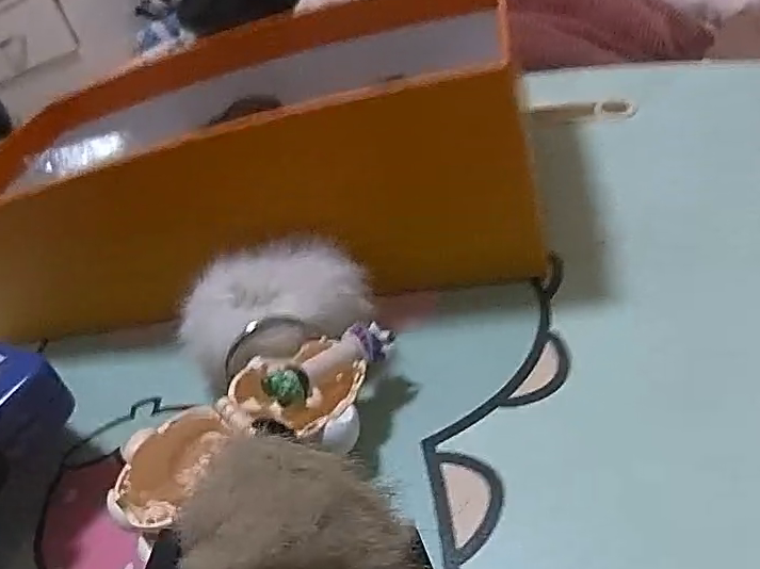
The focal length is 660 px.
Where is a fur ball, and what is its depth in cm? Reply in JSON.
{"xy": [311, 281], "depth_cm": 17.4}
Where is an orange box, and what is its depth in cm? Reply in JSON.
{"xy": [393, 146], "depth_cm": 15.8}
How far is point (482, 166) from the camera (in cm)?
15.6
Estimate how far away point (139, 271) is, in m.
0.215
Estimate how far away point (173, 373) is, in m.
0.216
